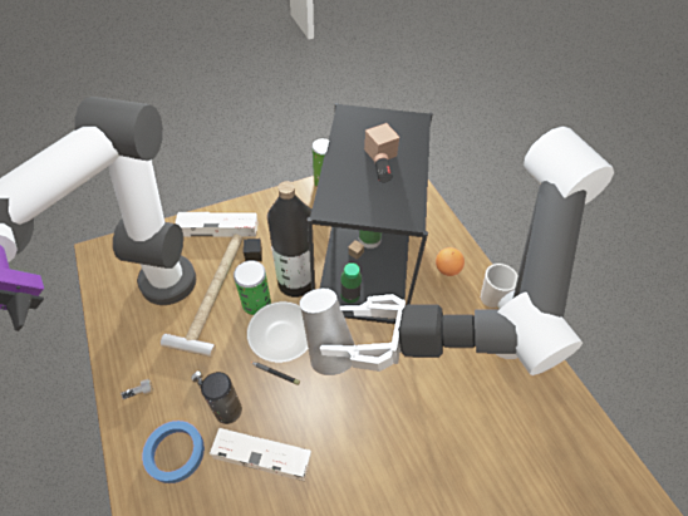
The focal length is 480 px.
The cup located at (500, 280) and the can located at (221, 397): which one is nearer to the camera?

can

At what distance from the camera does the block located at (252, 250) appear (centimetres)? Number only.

113.1

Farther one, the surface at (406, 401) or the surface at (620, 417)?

surface at (620, 417)

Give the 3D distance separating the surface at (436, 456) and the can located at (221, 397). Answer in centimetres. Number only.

41.3

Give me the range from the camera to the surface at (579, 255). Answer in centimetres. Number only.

214.2

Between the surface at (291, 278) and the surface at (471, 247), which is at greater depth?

surface at (471, 247)

